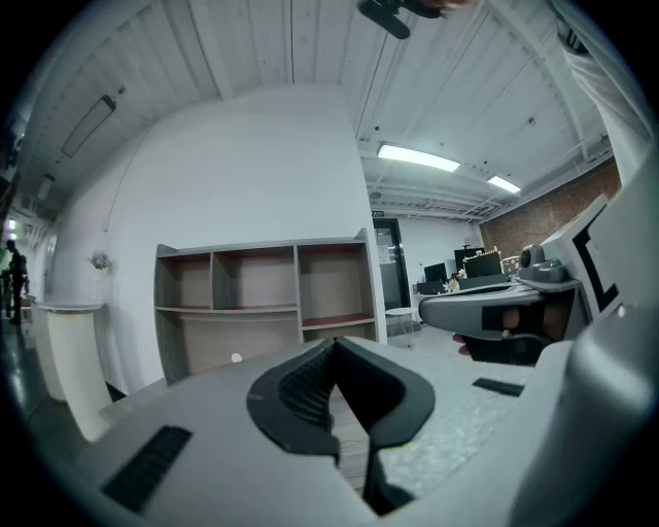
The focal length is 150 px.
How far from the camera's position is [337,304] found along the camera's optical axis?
0.629 metres

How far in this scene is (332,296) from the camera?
632 mm

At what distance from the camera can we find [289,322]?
597mm

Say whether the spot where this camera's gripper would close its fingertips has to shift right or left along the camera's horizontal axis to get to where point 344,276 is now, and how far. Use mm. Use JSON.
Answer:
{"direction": "right", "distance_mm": 54}

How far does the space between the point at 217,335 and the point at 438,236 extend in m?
4.905

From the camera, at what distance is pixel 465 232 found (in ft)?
12.840

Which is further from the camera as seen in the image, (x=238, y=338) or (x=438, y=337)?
(x=438, y=337)

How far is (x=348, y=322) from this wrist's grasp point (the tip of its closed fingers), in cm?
41.6

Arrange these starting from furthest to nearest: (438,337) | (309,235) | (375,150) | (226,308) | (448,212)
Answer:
(448,212) → (438,337) → (375,150) → (309,235) → (226,308)

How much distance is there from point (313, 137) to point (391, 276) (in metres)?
3.532

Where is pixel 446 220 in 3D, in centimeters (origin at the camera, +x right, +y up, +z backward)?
(347.7, 123.7, -391.8)

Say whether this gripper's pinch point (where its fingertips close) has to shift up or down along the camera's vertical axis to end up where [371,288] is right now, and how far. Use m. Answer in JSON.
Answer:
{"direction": "down", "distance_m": 0.040}

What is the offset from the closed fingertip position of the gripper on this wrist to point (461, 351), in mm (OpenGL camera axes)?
(138, -46, -17)

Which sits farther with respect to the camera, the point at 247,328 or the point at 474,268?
the point at 474,268

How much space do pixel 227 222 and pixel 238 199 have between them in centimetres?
13.2

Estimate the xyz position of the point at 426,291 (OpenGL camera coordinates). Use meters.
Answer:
(2.042, -0.627, -2.931)

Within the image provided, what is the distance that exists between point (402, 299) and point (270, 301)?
3.722 meters

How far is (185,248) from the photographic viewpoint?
60.0 centimetres

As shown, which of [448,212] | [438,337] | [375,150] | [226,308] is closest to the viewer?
[226,308]

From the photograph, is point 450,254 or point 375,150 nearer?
point 375,150

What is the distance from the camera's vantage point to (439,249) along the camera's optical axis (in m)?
3.740

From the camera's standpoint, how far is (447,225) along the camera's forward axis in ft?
12.759

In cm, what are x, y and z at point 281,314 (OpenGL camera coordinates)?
(-19.4, -21.2, -59.3)

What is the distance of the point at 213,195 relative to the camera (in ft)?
2.162

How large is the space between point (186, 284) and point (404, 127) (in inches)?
102.45

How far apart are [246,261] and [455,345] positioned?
296.7 cm

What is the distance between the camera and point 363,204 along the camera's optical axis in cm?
73.0
